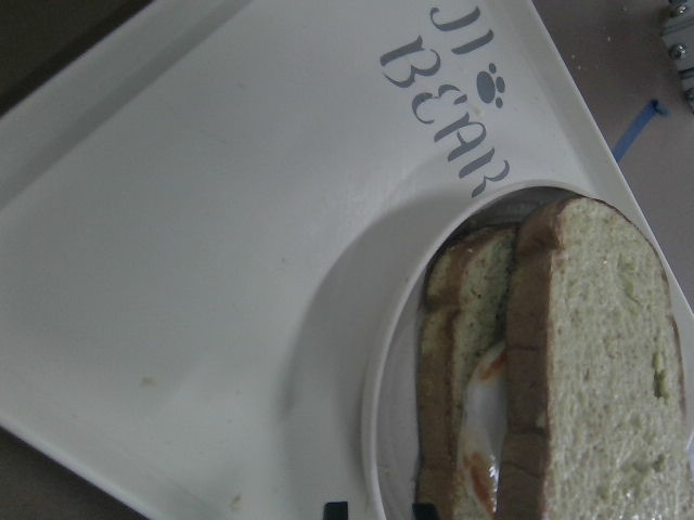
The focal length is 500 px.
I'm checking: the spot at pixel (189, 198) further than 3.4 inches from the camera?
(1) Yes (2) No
1
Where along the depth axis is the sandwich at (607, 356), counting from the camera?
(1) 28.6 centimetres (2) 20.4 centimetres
2
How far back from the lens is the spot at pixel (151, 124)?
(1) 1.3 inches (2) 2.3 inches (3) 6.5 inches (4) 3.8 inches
3
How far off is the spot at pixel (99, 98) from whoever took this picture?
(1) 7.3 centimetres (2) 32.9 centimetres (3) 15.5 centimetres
3
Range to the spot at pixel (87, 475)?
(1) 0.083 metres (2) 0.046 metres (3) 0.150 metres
3
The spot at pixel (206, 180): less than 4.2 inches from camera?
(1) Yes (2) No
2
